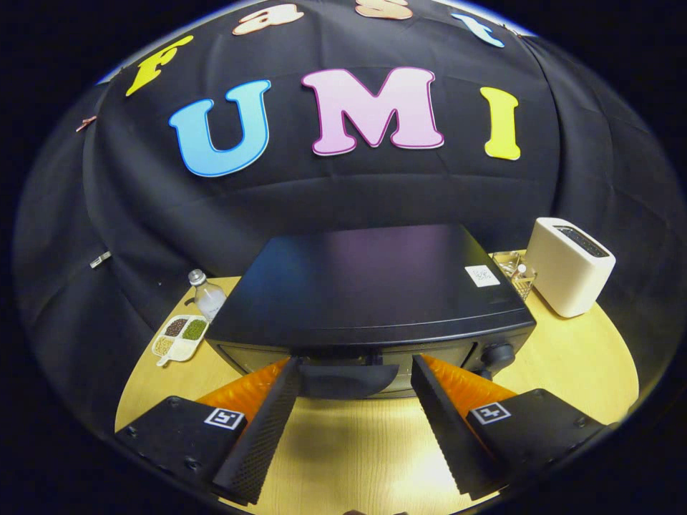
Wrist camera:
### Using depth, how far is the spot at pixel 319,207 from the spot at pixel 437,369? Round it.
23 inches

### does the spot at pixel 370,280 exceed 20 inches in distance from the camera
nope

### depth of the spot at pixel 431,275
Round it.
9 inches

### Depth estimate for the spot at pixel 459,410, please. Round it.
3 inches

### distance the spot at pixel 291,264 and the spot at pixel 459,410
Round it.
10 inches

### In this picture, how far from the camera is the spot at pixel 319,207? Round it.
25 inches

### Where along the depth axis is the spot at pixel 262,139, counting from the camera? Round it.
20 inches

### Distance of the spot at pixel 291,264 from the lens? Round it.
11 inches

